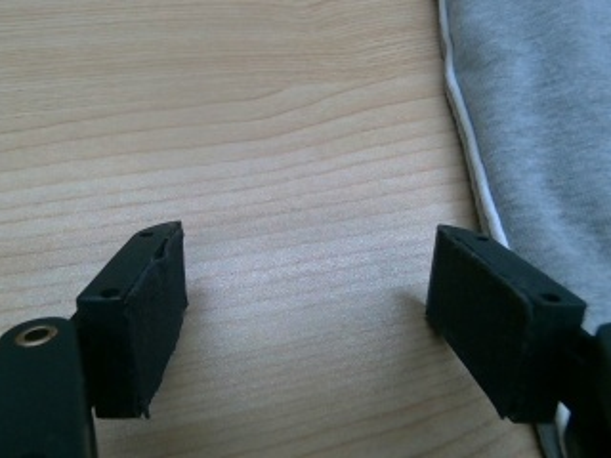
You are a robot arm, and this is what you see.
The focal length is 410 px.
I wonder if the spot at (556, 319) is further away from the camera than the spot at (596, 67).
no
Please report how much more distance separates the camera from the spot at (499, 42) than from the spot at (67, 107). Give it in m. Digits only.
0.02
With the spot at (373, 254) as zero, what's the depth of the spot at (461, 75) in m? Digits only.
0.04
If I'm looking through this camera, how far away is the spot at (260, 165) in m? Digits only.
0.13
